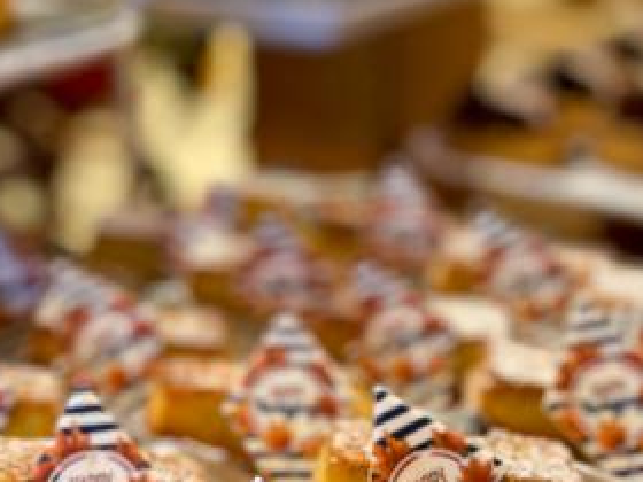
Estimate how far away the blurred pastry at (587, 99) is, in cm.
61.4
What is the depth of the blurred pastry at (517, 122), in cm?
58.7
